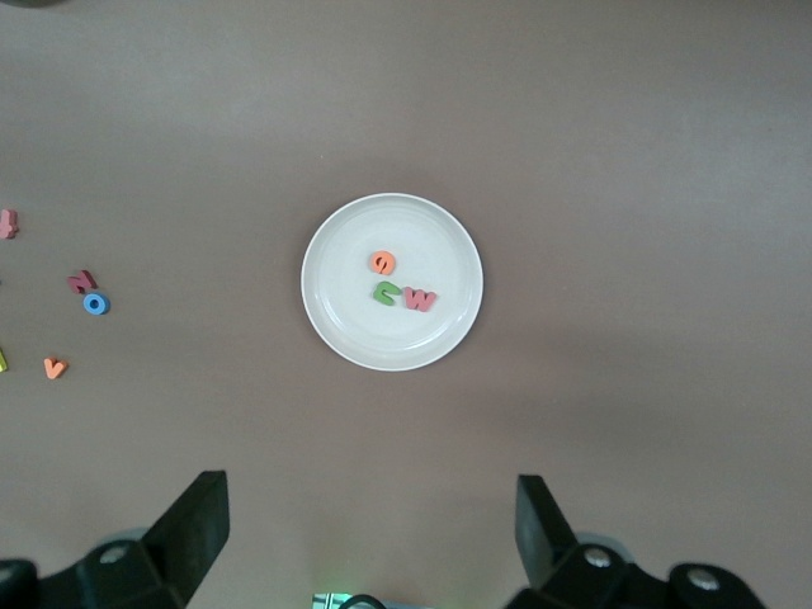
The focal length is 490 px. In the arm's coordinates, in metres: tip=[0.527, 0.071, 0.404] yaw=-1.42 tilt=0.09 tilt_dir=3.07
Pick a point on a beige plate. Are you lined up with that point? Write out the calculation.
Beige plate: pixel (344, 327)
Going straight down, the gripper lands at: (403, 285)
Error right in the image: about -0.069 m
Error up in the image: about -0.048 m
Image right, in the arm's axes = (cos(yaw), sin(yaw)) = (cos(-1.42), sin(-1.42)) = (0.150, -0.989)
Image up, in the arm's axes = (-sin(yaw), cos(yaw)) = (0.989, 0.150)
Move = error right * image right + error up * image up = -0.069 * (0.150, -0.989) + (-0.048) * (0.989, 0.150) = (-0.058, 0.061) m
Target = tip + move = (0.527, 0.071) + (-0.058, 0.061) = (0.469, 0.132) m
Distance to move = sqrt((-0.058)^2 + 0.061^2) = 0.084 m
Lined up (within 0.02 m)? 0.084 >= 0.02, so no
